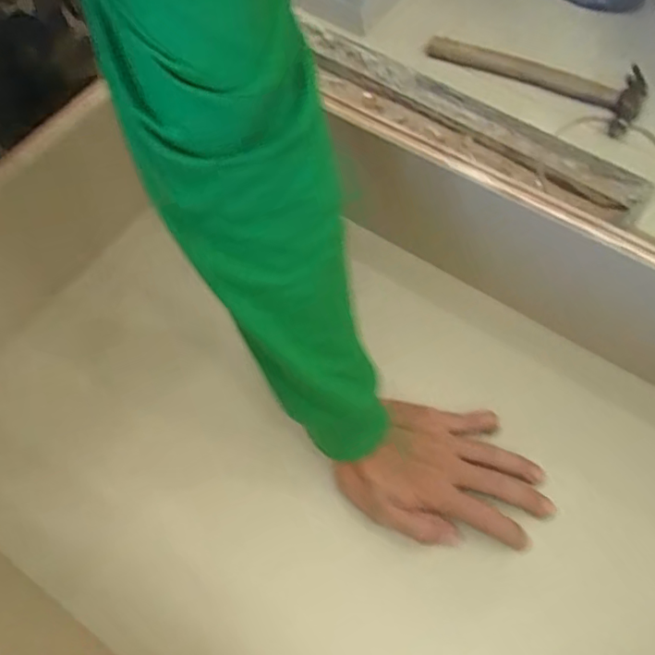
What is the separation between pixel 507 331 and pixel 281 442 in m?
0.25

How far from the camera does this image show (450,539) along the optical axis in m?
0.47

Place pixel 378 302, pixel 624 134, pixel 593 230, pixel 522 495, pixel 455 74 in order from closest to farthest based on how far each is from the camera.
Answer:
pixel 593 230 < pixel 522 495 < pixel 378 302 < pixel 624 134 < pixel 455 74

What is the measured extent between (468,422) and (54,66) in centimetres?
49.6

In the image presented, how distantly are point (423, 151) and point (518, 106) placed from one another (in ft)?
1.12

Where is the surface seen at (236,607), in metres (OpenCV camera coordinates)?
(-0.076, 0.231, 0.480)

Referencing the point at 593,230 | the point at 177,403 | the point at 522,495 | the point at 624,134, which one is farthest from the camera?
the point at 624,134

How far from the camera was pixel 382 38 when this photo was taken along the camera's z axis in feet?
2.52

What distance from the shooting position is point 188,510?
1.696ft

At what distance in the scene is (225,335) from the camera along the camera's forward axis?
1.843 feet

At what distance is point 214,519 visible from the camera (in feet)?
1.68

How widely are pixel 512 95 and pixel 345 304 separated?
0.51 m

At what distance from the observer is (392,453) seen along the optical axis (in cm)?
46.4

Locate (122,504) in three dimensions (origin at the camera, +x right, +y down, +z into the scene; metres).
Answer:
(-0.183, 0.159, 0.519)

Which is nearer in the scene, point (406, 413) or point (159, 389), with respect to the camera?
point (406, 413)

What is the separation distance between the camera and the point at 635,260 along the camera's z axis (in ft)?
1.41

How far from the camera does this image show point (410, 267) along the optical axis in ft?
2.02

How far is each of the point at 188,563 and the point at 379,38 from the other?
683mm

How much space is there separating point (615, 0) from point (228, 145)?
71.8 cm

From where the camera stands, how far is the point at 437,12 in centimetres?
82.2

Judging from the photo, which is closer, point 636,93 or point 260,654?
point 260,654

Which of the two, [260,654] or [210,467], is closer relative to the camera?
[260,654]

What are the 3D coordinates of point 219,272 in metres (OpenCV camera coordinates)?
(-0.067, -0.034, 0.354)
